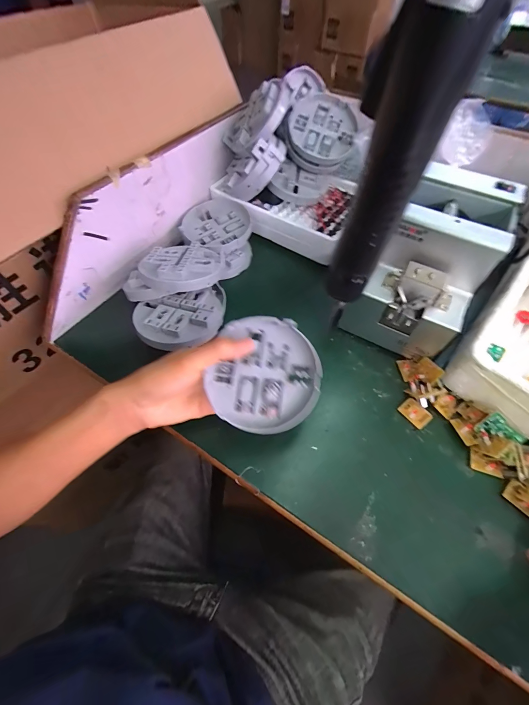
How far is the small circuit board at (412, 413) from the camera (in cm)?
33.8
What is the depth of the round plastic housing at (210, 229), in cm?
46.4
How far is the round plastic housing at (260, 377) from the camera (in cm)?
28.3
